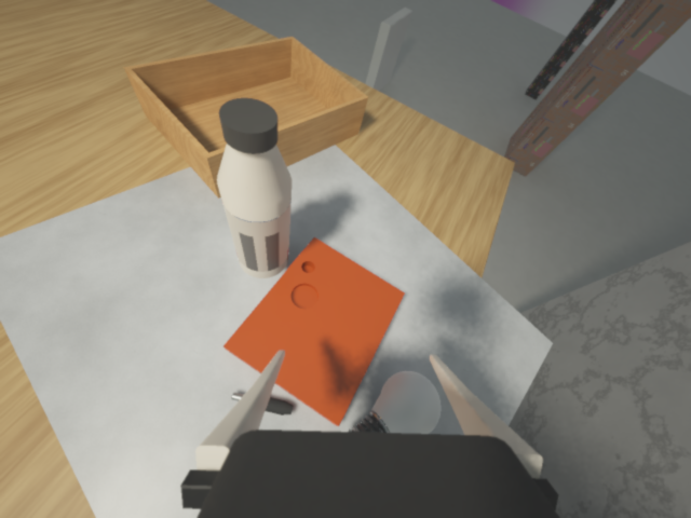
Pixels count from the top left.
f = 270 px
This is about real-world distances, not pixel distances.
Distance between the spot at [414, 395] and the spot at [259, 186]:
18.0 cm
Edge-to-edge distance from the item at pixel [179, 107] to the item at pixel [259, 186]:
6.5 cm
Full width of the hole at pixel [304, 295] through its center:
2.5 cm
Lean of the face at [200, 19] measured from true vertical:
90 deg
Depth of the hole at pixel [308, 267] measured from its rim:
1.0 cm
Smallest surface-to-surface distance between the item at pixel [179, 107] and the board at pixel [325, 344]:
10.7 cm
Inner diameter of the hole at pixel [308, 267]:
1.3 cm
